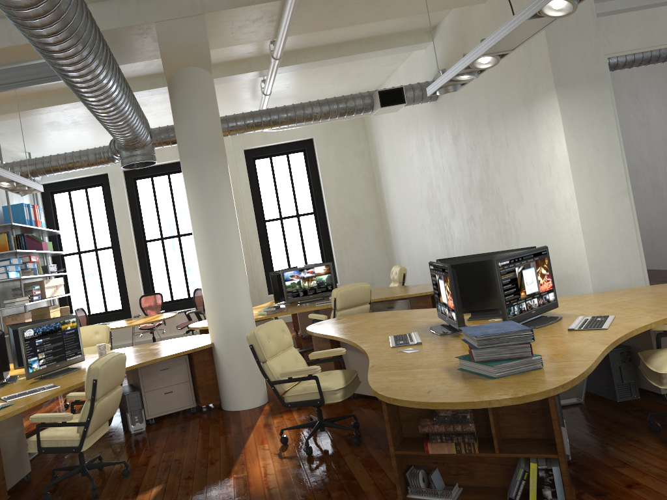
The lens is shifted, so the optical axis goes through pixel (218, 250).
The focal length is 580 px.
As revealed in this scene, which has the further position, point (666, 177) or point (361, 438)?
point (666, 177)

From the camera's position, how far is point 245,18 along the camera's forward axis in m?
6.23

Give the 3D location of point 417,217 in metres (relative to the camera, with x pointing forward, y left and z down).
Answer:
(10.51, -3.63, -0.59)

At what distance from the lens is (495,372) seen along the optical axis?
3.10 metres

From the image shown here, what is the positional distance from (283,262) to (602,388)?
16.0m

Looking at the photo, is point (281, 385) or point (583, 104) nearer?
point (281, 385)

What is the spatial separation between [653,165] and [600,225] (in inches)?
266

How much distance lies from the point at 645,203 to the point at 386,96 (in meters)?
6.63

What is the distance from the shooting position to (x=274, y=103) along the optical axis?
36.8 feet

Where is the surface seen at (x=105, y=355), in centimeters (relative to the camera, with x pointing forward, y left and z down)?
(465, 90, 85)

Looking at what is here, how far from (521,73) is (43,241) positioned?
8760 mm

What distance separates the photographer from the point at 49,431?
4.50 metres

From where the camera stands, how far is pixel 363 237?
12792 mm

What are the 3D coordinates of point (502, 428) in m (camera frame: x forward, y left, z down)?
(3.21, -1.58, 1.00)

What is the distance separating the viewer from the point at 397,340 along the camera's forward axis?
180 inches

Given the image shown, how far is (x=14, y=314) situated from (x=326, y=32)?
7.27 m

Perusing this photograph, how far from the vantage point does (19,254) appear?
10197 mm

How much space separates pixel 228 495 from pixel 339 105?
20.8 feet

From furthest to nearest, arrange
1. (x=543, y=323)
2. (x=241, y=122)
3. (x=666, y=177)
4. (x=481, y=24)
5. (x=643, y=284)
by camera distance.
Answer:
1. (x=666, y=177)
2. (x=241, y=122)
3. (x=481, y=24)
4. (x=643, y=284)
5. (x=543, y=323)

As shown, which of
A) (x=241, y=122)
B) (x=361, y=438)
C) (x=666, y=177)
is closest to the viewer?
(x=361, y=438)

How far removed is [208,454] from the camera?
4.91 meters

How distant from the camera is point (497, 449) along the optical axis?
3021 millimetres

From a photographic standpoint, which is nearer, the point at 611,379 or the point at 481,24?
the point at 611,379
